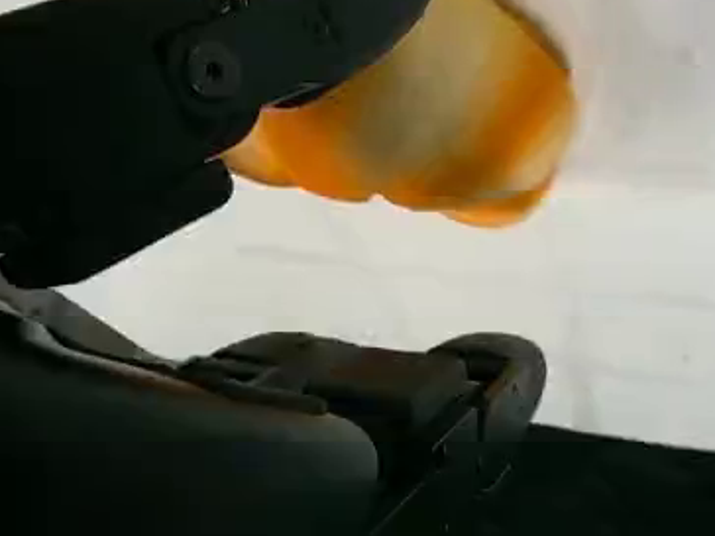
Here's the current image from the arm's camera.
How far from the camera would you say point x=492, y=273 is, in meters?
Point x=492, y=273 sits about 0.315 meters away.
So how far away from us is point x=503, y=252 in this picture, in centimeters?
Somewhere near 29.7 centimeters.
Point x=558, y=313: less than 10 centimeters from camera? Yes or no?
no
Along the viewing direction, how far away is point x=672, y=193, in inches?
The camera is 9.2 inches from point x=672, y=193.
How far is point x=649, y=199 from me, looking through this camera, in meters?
That's 0.240 meters.
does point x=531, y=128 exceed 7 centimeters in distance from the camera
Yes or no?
yes
